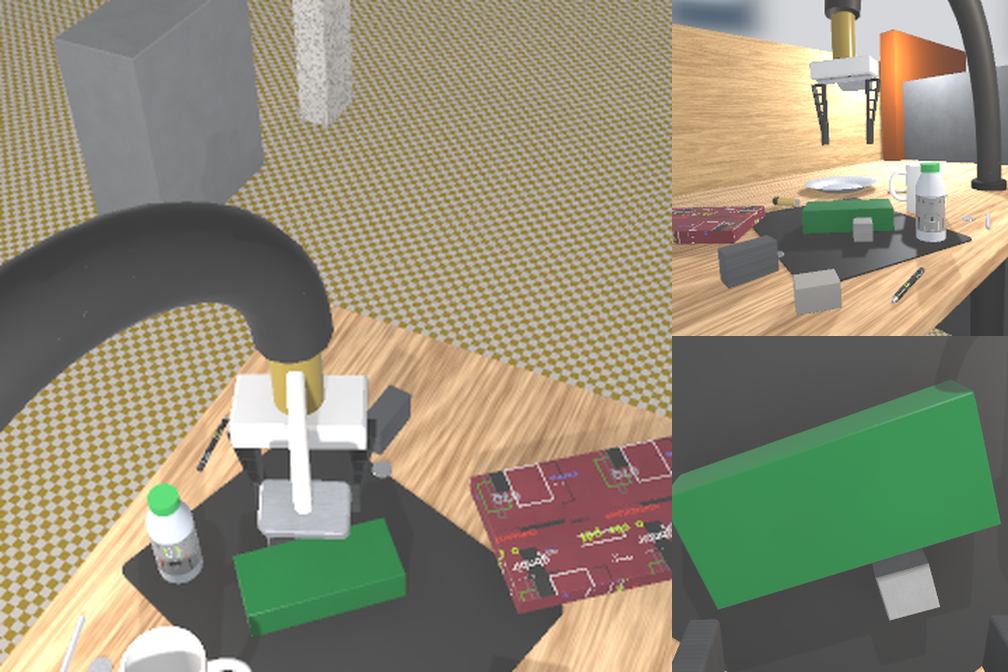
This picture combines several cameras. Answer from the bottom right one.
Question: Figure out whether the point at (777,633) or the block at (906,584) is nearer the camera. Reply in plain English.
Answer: Should be the block at (906,584).

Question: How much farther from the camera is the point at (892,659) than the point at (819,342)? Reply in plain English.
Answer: Roughly 0.079 m farther from the camera.

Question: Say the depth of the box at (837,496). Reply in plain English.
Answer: Looks like 0.235 m.

